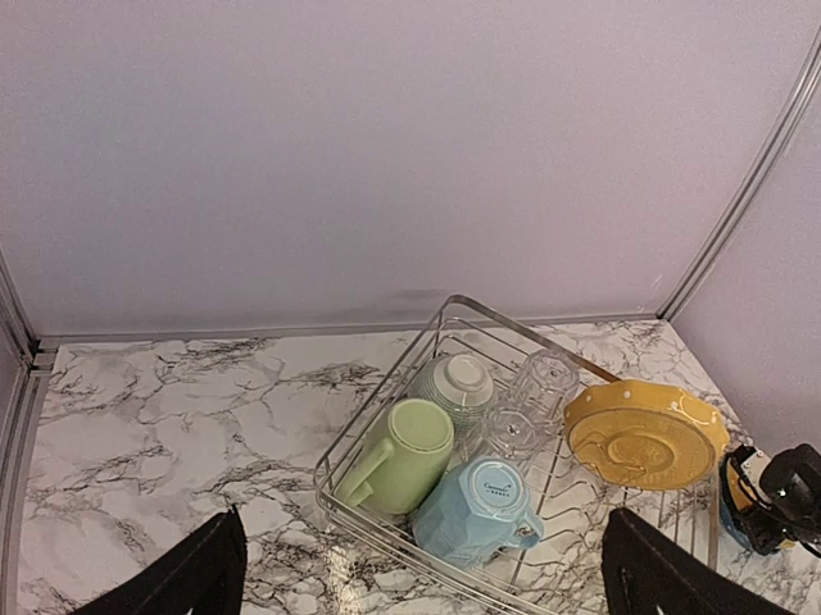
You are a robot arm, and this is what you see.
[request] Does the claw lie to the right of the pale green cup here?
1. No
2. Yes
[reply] 2
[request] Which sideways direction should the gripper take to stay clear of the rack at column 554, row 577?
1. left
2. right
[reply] 1
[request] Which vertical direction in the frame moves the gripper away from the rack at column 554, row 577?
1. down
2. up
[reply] 2
